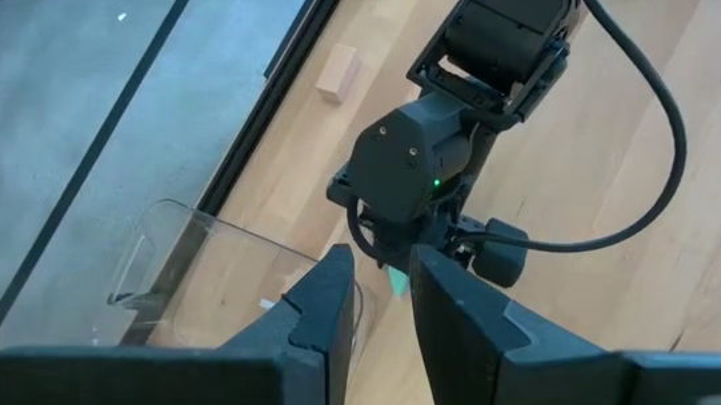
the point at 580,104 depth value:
458 millimetres
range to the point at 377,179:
286 millimetres
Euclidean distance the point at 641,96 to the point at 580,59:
71 millimetres
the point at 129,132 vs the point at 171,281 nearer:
The point at 171,281
